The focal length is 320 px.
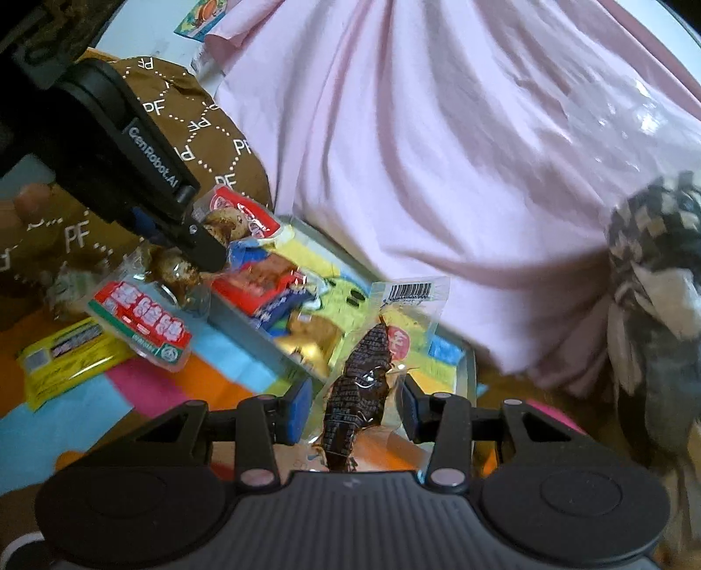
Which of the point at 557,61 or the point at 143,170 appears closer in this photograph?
the point at 143,170

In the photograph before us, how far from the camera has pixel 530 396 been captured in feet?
1.169

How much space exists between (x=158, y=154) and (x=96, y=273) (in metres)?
0.203

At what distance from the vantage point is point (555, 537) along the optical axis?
34 mm

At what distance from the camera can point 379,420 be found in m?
0.123

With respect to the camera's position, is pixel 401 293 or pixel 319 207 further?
pixel 319 207

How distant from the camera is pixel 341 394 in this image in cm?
12.8

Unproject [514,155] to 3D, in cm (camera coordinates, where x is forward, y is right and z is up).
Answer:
(42.1, 25.1, 23.0)

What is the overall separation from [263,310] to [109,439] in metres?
0.182

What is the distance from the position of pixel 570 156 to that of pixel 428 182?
0.259 metres

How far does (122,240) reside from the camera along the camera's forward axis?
10.50 inches

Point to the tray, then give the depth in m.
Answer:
(246, 324), 0.267 m

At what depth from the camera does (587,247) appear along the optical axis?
412mm

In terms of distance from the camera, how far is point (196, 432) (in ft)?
0.229

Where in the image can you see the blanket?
[145, 376]

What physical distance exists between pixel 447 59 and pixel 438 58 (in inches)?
0.57

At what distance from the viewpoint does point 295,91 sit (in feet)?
1.392

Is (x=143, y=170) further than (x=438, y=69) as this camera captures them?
No

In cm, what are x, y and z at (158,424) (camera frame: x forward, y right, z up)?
(7.3, -5.3, -3.2)
